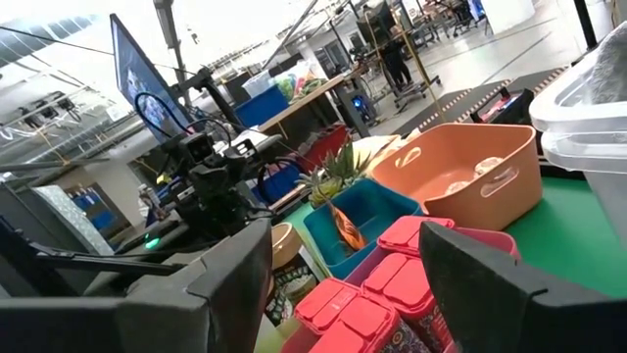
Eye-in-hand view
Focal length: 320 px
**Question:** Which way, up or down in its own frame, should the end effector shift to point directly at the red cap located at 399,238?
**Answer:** down

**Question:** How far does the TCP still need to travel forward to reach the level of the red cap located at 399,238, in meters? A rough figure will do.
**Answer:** 0.15 m

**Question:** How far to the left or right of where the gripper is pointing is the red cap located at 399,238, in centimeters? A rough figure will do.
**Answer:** right by 6 cm

